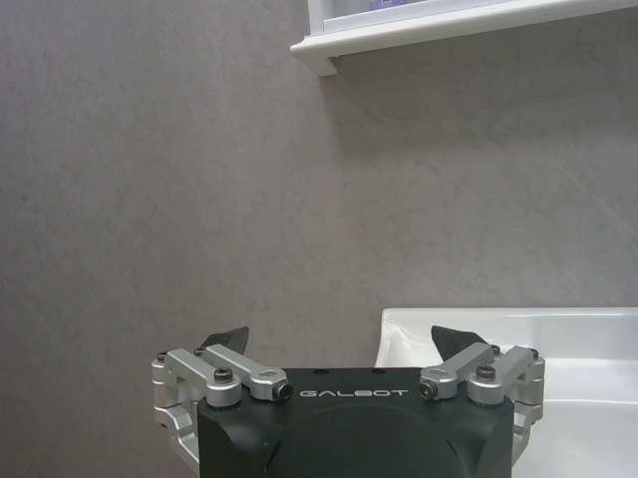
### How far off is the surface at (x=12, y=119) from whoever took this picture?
approx. 716 millimeters

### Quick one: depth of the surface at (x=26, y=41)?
approx. 676 millimeters

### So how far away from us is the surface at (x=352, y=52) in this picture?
approx. 462 millimeters

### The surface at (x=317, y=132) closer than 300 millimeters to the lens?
no

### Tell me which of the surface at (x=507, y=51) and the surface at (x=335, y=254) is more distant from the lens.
the surface at (x=335, y=254)

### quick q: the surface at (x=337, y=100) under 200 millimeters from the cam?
no

